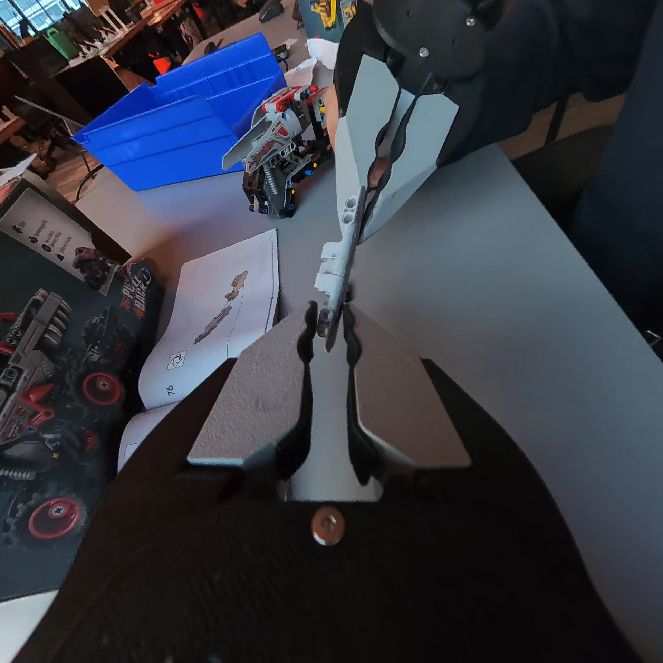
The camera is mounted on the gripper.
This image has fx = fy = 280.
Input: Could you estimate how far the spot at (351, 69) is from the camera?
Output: 15.1 centimetres
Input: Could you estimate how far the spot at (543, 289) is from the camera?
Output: 19.5 centimetres
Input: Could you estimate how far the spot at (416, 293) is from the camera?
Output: 22.4 centimetres
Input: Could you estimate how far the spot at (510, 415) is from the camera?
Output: 16.1 centimetres
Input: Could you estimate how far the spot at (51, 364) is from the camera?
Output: 18.9 centimetres
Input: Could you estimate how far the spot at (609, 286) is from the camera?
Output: 20.6 centimetres
